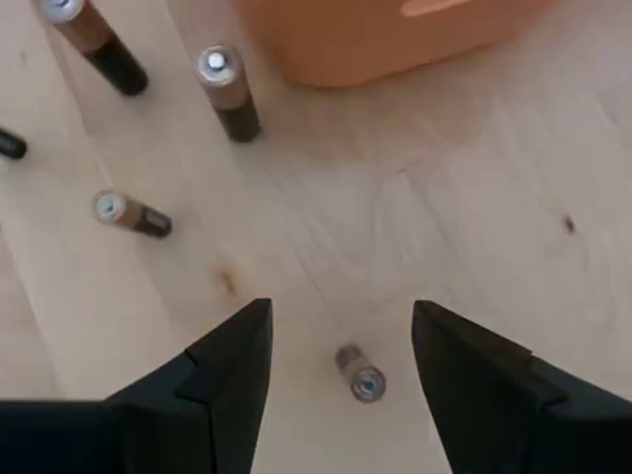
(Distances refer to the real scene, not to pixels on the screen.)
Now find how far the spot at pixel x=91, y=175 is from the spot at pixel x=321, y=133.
Around 3.6 in.
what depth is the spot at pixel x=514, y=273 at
Around 6.3 in.
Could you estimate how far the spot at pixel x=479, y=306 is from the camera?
Around 6.2 in.
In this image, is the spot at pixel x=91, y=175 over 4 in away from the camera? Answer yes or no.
Yes.
